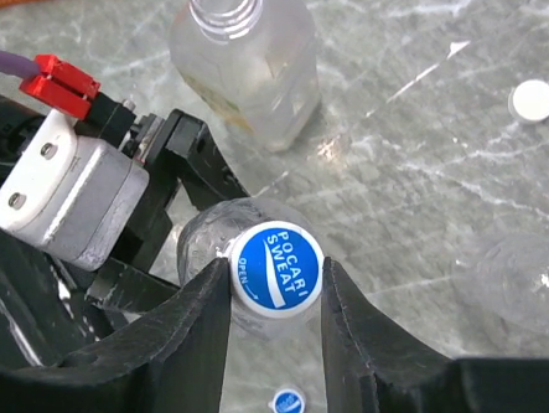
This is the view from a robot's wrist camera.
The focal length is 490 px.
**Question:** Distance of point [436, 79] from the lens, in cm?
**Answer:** Approximately 46.5 cm.

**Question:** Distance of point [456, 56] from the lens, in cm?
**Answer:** Approximately 46.5 cm.

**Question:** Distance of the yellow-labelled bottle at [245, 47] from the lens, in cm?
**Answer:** Approximately 28.6 cm.

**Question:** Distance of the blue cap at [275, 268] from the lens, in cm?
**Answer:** Approximately 13.8 cm.

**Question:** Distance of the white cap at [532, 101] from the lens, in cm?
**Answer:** Approximately 44.2 cm.

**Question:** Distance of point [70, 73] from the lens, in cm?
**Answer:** Approximately 16.4 cm.

